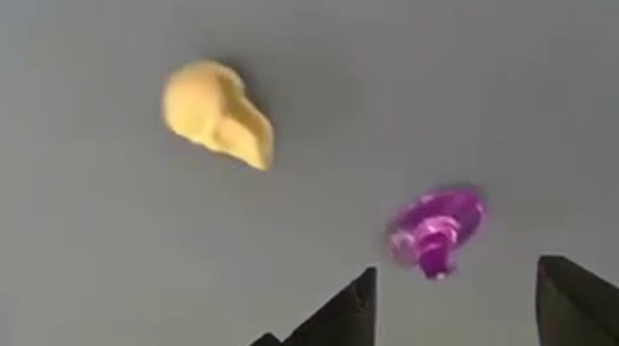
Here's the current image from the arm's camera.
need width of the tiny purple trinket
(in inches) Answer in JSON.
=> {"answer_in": 0.6}
